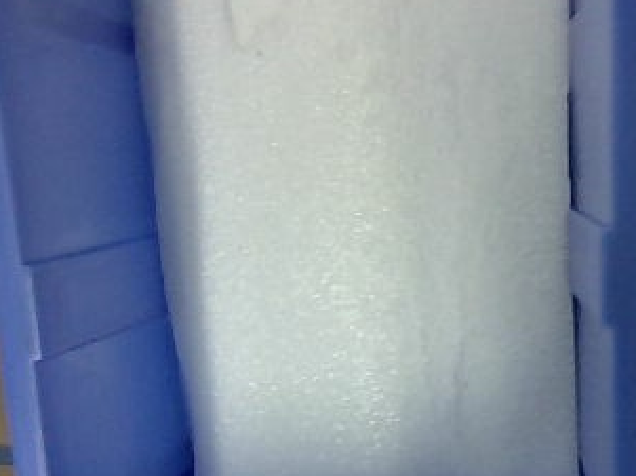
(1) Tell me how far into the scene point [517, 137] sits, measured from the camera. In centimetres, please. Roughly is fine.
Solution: roughly 39 cm
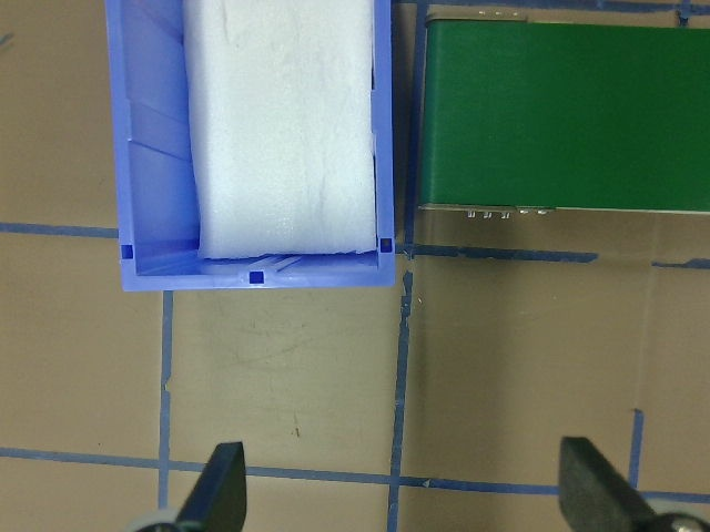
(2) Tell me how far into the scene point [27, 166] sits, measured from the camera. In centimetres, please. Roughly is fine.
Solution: roughly 52 cm
